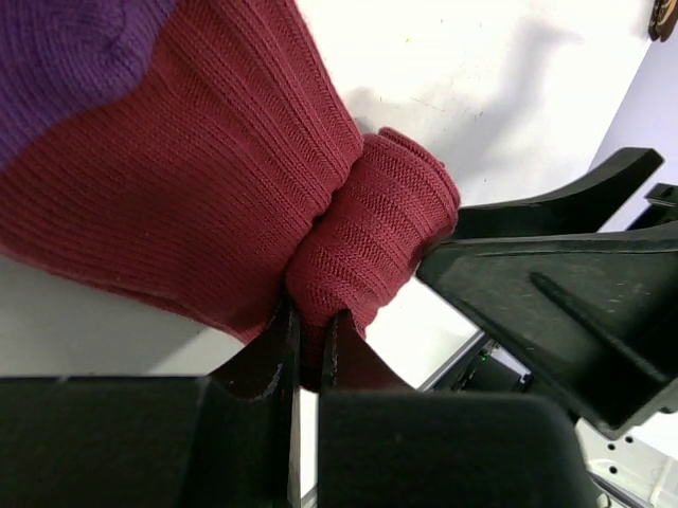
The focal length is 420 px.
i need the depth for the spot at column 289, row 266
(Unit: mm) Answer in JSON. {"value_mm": 128}
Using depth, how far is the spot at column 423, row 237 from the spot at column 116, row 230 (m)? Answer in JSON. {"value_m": 0.087}
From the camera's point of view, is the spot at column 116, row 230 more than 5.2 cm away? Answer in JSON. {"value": true}
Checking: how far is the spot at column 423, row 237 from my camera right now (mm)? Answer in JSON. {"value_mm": 133}
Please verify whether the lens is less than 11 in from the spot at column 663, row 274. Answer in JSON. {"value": true}
